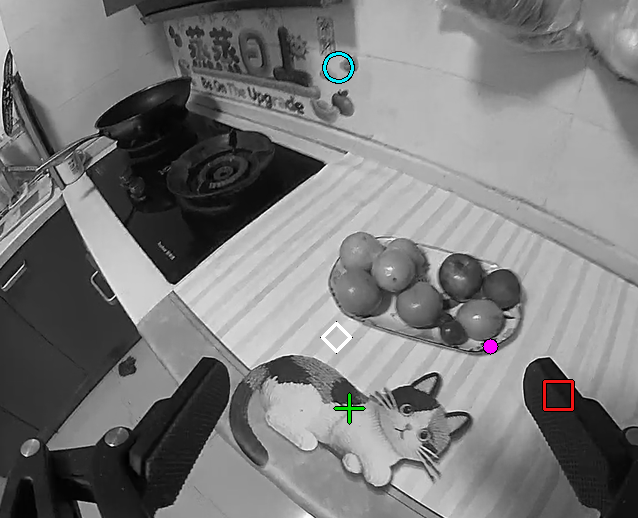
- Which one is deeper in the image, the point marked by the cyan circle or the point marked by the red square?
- the point marked by the cyan circle
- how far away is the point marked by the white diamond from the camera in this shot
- 48 centimeters
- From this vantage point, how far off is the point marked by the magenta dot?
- 40 centimeters
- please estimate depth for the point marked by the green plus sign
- 42 centimeters
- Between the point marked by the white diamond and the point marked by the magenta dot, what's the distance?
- 20 centimeters
